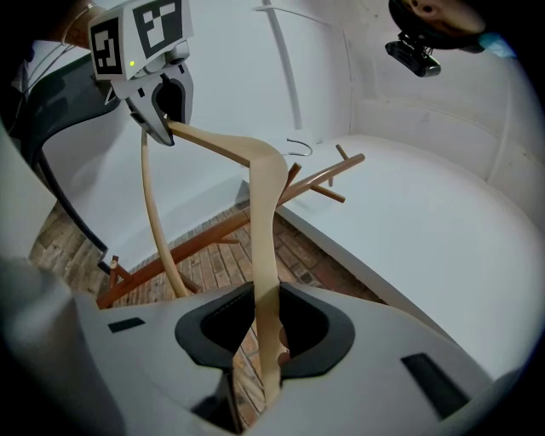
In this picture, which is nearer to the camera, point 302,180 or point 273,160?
point 273,160

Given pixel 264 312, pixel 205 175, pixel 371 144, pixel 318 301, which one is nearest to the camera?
pixel 318 301

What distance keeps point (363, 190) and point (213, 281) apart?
0.768 metres

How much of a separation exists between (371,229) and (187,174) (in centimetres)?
101.7

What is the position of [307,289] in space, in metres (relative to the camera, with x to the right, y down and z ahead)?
(0.026, 0.052, 0.086)

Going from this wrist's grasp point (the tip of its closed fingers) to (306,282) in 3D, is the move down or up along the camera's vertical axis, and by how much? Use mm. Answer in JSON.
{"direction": "down", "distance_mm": 177}

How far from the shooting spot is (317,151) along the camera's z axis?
99.1 cm

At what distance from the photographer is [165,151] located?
24.29 inches

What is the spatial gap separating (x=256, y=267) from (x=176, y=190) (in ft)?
3.017

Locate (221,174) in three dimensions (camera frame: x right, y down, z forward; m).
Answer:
(-0.364, -0.312, 0.854)

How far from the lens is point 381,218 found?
1.209 ft

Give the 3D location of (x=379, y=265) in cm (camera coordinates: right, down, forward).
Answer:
(27.8, 12.4, 26.9)

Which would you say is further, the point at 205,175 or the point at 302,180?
the point at 205,175

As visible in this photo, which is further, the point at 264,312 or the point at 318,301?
the point at 264,312

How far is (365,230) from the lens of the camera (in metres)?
0.355

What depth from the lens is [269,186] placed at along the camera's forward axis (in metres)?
0.127

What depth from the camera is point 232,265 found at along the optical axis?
0.544 metres

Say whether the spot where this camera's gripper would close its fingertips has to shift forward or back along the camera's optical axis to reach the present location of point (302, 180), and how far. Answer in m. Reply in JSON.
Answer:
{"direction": "forward", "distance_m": 0.211}

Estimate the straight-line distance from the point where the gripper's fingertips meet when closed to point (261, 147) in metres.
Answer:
0.138

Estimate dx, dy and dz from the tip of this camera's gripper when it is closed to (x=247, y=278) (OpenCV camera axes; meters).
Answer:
(-0.095, 0.188, 0.376)

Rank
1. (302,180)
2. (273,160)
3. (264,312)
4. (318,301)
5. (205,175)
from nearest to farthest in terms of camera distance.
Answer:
(318,301)
(264,312)
(273,160)
(302,180)
(205,175)

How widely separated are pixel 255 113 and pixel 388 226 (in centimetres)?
107.1

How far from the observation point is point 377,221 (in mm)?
364

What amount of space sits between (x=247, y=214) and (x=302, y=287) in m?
0.197

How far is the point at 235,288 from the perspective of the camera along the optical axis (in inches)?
3.58

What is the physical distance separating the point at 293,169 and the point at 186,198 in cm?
80.6

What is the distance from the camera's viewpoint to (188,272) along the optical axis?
55.1cm
